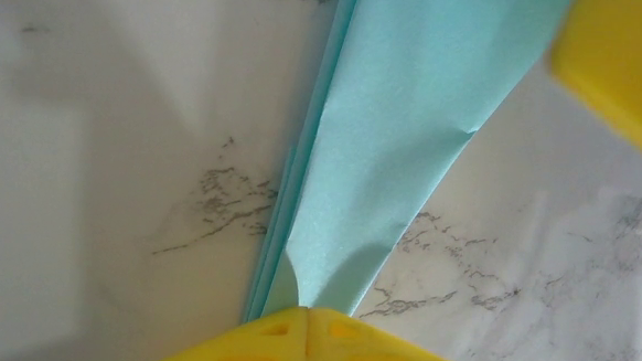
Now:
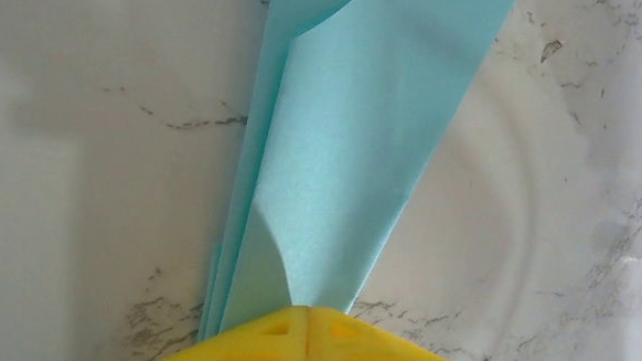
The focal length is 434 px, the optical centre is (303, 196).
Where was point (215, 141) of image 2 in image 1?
[292, 15]
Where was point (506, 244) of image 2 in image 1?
[546, 178]
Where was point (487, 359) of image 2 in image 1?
[516, 291]
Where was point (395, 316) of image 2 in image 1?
[439, 230]
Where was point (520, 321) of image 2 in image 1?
[550, 259]
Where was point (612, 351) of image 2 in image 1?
[629, 307]
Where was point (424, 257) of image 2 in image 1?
[470, 175]
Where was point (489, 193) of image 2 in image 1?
[535, 121]
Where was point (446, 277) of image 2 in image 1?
[488, 200]
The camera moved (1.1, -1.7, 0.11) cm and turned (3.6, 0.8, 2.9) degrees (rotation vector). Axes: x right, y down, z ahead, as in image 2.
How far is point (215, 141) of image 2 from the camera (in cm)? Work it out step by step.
Match in image 1: (292, 15)
Lens distortion: small
Corrected for the turn = (292, 15) rotated by (-3.6, -0.8, -2.9) degrees = (278, 47)
Shift in y = 47 − 141 = -94 px
Pixels from centre = 47 − 196 = -149 px
Depth = (focal length × move down − pixels from centre × move ahead) ÷ shift = (434 × (-1.7) − (-149) × 0.11) ÷ (-94) = (-737.8 − (-16.39)) ÷ (-94) = -721.41 ÷ (-94) = 7.7 cm
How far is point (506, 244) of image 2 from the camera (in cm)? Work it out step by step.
Match in image 1: (546, 178)
Lens distortion: small
Corrected for the turn = (546, 178) rotated by (-3.6, -0.8, -2.9) degrees = (537, 193)
Shift in y = 193 − 244 = -51 px
Pixels from centre = 193 − 196 = -3 px
Depth = (focal length × move down − pixels from centre × move ahead) ÷ shift = (434 × (-1.7) − (-3) × 0.11) ÷ (-51) = (-737.8 − (-0.33)) ÷ (-51) = -737.47 ÷ (-51) = 14.5 cm
